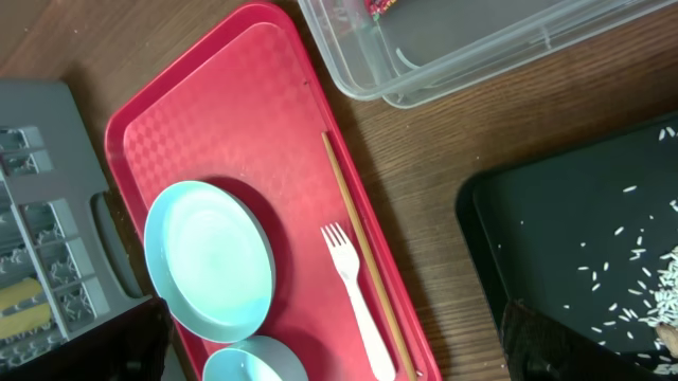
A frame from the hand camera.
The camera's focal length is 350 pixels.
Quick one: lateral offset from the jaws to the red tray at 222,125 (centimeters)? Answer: left: 11.9
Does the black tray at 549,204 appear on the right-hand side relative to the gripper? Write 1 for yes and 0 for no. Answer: 1
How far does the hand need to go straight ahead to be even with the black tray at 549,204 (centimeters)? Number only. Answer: 14.7
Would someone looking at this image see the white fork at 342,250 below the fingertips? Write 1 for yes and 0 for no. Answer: 0
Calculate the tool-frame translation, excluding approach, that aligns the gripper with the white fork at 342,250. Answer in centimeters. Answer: right: 0.5 / down: 11.0
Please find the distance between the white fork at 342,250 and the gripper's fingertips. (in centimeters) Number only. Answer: 22.1
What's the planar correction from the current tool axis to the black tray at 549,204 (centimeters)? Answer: right: 15.2 / down: 4.0
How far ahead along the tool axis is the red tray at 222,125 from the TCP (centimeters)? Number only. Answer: 27.9
